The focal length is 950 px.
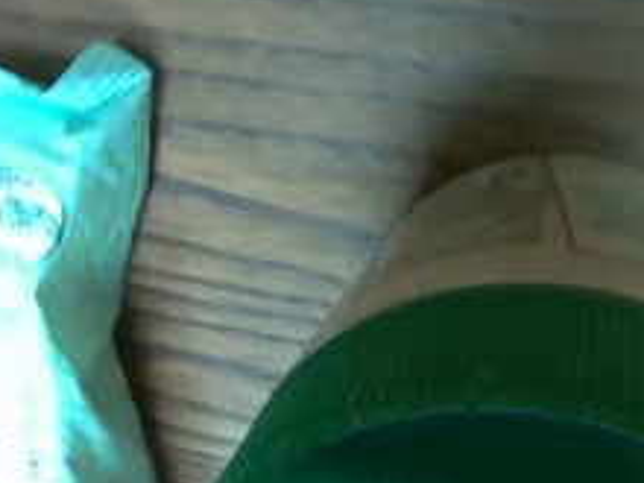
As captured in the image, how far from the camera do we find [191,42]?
160 mm

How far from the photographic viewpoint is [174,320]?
0.177 m

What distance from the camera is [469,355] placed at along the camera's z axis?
7.5 cm

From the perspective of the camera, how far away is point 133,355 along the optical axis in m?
0.181

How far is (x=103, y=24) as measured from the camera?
0.535 feet

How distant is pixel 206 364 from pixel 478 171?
0.201ft

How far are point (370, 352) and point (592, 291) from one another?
21 millimetres

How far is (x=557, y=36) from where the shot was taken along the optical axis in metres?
0.143

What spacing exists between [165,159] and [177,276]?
0.021m

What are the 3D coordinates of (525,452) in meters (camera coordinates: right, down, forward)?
(0.015, 0.016, 0.069)

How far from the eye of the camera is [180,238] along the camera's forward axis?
0.171 meters

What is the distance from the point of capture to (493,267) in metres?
0.092

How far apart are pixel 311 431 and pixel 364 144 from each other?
8.9cm

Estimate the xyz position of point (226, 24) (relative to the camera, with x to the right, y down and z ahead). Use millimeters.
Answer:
(-14, -34, 157)

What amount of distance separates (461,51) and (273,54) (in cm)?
3.0

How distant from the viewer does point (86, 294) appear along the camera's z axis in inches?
6.40

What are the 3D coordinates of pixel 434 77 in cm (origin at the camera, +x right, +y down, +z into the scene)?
(1.8, -2.6, 15.1)

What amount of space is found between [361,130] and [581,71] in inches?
1.44
